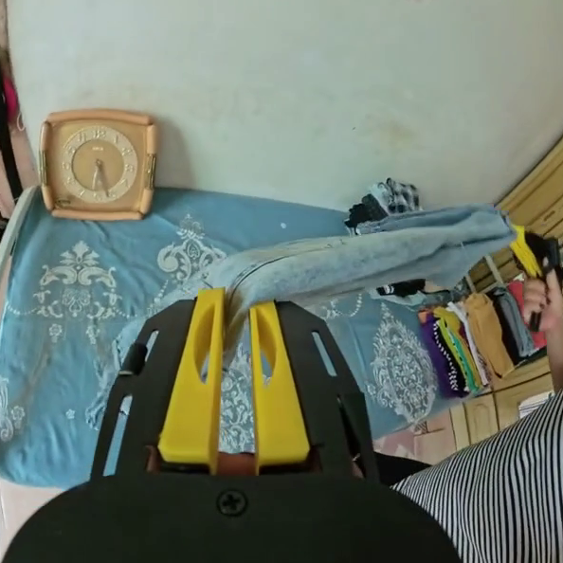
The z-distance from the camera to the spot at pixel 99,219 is 84.4 centimeters.
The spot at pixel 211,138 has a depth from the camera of 92.5 centimeters.
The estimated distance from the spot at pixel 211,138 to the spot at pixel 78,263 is 67.7 centimeters.
